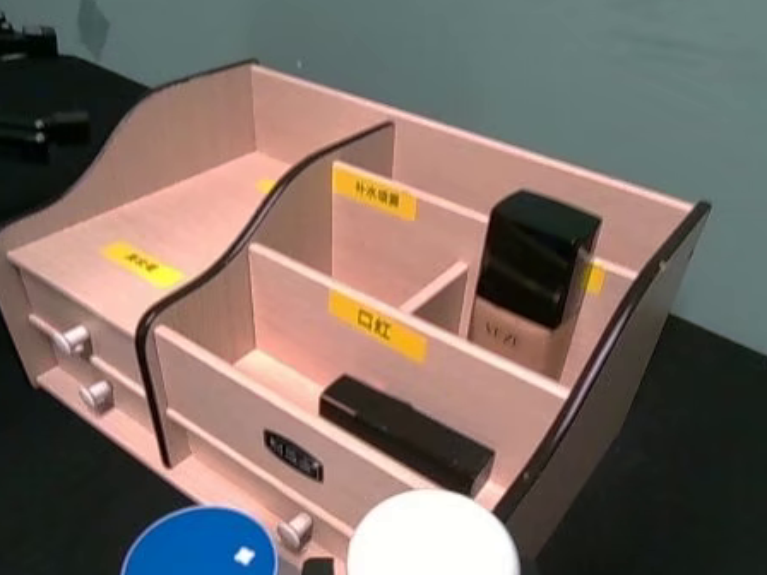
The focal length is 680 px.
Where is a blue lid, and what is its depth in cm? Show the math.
Position in the image: (199, 569)
Edges: (122, 572), (276, 572)
Size in the image = 276 - 122 = 154 px
Physical size ≈ 5.3 cm
Distance = focal length × physical size / size in the image = 680 × 5.3 / 154 = 23.4 cm
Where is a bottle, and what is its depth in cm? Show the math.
Position in the image: (538, 250)
Edges: (482, 269), (583, 295)
Size in the image = √((583 - 482)² + (295 - 269)²) = 104 px
Physical size ≈ 4.1 cm
Distance = focal length × physical size / size in the image = 680 × 4.1 / 104 = 26.8 cm
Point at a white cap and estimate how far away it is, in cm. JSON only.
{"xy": [432, 563], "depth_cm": 13.2}
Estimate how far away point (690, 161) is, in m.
0.429
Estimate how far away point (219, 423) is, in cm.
28.5
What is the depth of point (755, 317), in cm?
45.0
